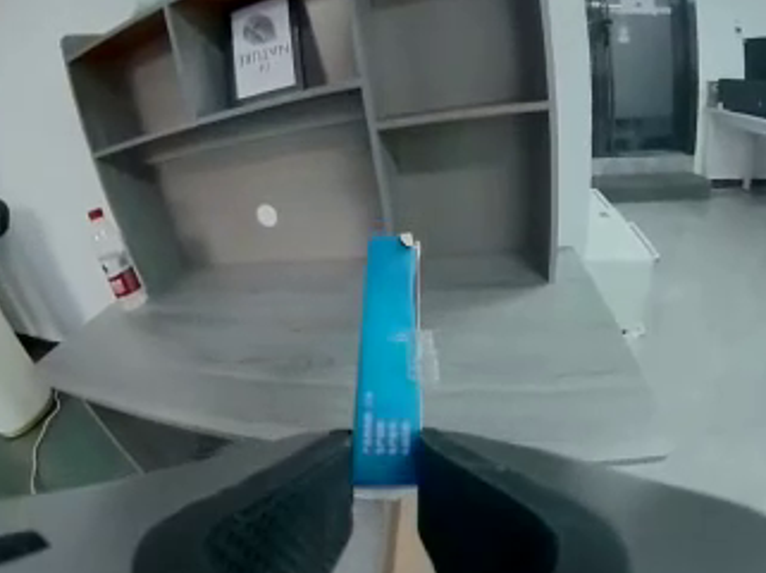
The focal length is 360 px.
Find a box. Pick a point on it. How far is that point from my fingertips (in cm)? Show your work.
Where the fingertips would meet: pixel (362, 427), depth ~ 10.7 cm
Box: pixel (390, 349), depth ~ 12.1 cm
Forward = object depth - fingertip depth = 12.1 - 10.7 = 1.4 cm
Right of the fingertips ~ 0.9 cm
Down from the fingertips ~ -2.2 cm
Total distance = sqrt(forward**2 + right**2 + down**2) = sqrt(1.4**2 + 0.9**2 + (-2.2)**2) = 2.8 cm
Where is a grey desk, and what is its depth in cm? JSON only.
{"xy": [337, 333], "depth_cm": 52.1}
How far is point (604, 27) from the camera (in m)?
2.380
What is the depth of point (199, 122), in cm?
55.0
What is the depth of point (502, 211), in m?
0.641
